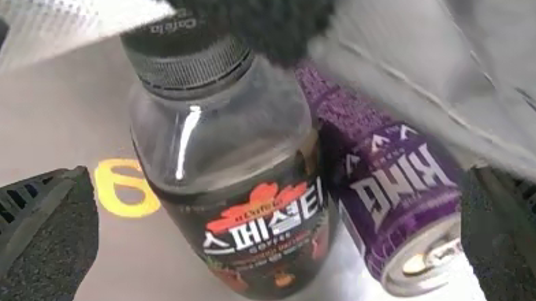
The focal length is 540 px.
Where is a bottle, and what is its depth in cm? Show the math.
Position in the image: (244, 188)
Opposite edges: (149, 185), (314, 125)
Size in the image = √((314 - 149)² + (185 - 125)²) = 176 px
Real size ≈ 6.6 cm
Distance from the camera = focal length · real size / size in the image = 540 · 6.6 / 176 = 20.2 cm
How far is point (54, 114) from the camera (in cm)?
31.6
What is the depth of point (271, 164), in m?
0.20
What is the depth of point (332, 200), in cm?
24.5
